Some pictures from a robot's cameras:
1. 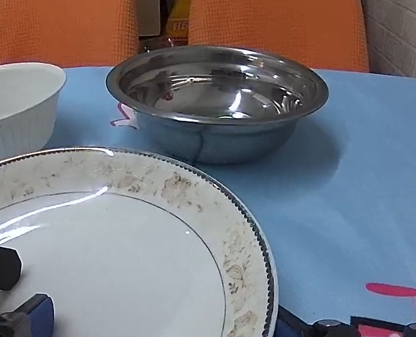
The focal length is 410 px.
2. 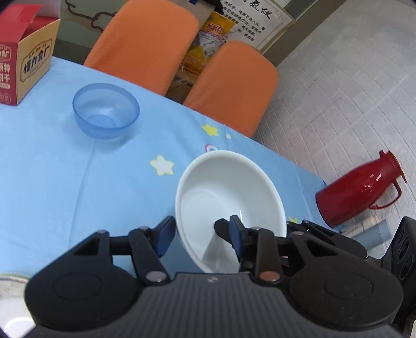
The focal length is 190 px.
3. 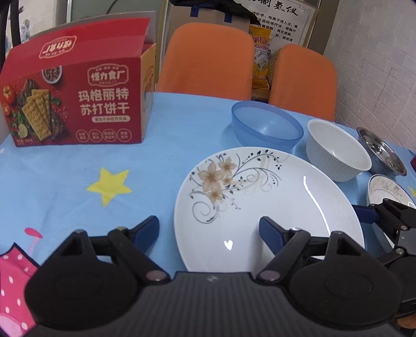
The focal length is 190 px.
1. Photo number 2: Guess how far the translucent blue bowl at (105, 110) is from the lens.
approx. 26.6 cm
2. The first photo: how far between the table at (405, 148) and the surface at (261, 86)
approx. 11.8 cm
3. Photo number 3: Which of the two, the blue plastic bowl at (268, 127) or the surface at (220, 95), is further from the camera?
the surface at (220, 95)
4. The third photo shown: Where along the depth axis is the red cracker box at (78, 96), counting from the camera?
approx. 16.2 cm
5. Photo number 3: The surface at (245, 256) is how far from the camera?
approx. 14.0 cm
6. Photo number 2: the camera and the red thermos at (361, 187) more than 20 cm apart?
yes
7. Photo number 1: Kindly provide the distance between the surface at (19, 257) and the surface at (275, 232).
approx. 12.3 cm
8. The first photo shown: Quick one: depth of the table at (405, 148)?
approx. 28.8 cm
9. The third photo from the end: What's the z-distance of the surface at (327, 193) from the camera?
approx. 23.8 cm
